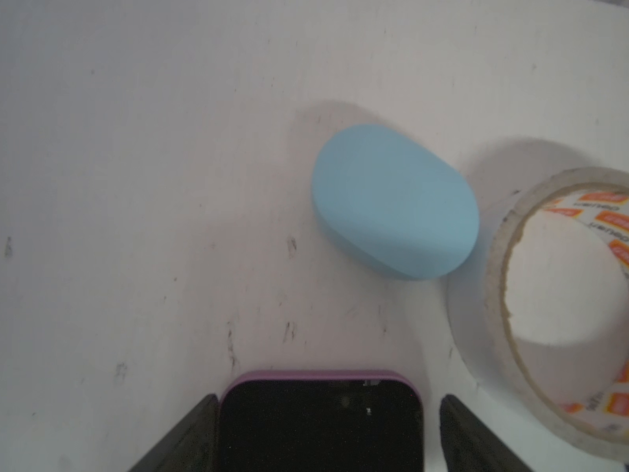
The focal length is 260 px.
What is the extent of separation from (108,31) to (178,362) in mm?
139

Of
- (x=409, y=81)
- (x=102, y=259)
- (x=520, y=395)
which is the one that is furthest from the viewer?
(x=409, y=81)

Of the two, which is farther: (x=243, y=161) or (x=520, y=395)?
(x=243, y=161)

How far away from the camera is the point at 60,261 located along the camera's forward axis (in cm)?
10.7

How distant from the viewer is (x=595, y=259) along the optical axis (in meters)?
0.11

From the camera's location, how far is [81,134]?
0.389ft

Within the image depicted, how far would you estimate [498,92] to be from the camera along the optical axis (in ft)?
0.43

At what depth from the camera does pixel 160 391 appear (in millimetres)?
98

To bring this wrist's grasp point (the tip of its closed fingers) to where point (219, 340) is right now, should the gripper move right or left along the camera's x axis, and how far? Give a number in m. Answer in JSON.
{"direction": "left", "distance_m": 0.040}

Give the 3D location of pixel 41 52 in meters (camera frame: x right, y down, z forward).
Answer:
(-0.117, -0.072, 0.126)

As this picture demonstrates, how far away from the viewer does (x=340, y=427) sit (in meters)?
0.09

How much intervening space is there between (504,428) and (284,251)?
111mm

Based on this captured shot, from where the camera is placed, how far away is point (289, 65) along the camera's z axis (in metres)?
0.13

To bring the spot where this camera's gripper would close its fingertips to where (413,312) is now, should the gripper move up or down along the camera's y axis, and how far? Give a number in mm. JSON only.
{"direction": "up", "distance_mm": 28}

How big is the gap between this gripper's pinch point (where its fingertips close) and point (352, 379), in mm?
14

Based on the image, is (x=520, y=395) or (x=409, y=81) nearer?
(x=520, y=395)

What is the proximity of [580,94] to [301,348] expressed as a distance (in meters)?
0.18

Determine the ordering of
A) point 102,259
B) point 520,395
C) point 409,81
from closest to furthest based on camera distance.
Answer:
point 520,395, point 102,259, point 409,81

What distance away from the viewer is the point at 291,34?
0.13m

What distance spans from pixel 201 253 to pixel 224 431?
0.06 metres

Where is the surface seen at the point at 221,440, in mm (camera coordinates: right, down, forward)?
(-33, 68, 89)

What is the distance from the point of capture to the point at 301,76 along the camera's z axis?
129 mm

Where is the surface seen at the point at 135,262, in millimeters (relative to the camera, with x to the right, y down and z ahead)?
(-71, 11, 108)

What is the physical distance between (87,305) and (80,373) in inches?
0.92

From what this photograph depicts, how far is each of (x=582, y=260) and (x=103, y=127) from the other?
216mm

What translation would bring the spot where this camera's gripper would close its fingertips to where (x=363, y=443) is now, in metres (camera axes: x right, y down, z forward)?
(0.014, 0.013, 0.001)

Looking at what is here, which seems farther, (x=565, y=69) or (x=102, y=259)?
(x=565, y=69)
